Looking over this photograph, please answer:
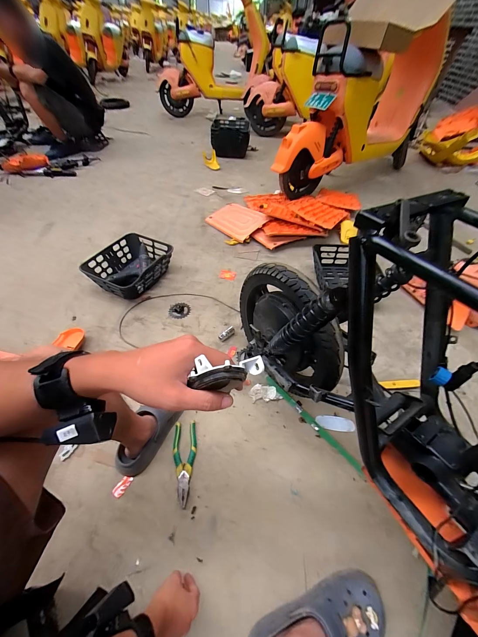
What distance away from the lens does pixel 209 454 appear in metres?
0.690

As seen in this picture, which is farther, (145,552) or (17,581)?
(145,552)

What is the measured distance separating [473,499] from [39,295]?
145.8cm

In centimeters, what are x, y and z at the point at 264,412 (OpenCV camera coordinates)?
(7.9, 28.7, 76.6)

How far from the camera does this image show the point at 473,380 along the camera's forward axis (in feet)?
2.887

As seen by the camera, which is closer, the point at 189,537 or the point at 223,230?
the point at 189,537

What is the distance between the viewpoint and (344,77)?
1278mm

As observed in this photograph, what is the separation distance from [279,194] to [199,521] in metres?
1.772

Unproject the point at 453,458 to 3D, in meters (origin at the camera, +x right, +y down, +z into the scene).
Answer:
(0.349, 0.228, 0.408)

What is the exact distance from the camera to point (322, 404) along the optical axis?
2.579ft

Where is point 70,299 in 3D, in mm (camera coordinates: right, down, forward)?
(-707, -80, 1051)

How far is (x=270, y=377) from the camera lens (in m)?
0.829

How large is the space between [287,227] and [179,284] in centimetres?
66.2

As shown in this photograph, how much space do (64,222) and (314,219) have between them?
144.7 centimetres

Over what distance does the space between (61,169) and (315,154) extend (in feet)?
6.051

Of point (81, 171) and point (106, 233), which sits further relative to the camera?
point (81, 171)

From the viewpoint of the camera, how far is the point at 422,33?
1.359m

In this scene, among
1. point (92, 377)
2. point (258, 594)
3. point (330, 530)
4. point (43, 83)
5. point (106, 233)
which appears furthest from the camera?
point (43, 83)

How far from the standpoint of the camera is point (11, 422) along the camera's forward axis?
10.34 inches

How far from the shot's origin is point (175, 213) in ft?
5.043

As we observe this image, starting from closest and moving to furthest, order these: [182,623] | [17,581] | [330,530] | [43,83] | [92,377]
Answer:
[92,377] < [17,581] < [182,623] < [330,530] < [43,83]

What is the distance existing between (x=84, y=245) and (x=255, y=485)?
1345 millimetres

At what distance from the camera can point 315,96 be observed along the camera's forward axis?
1.371 meters
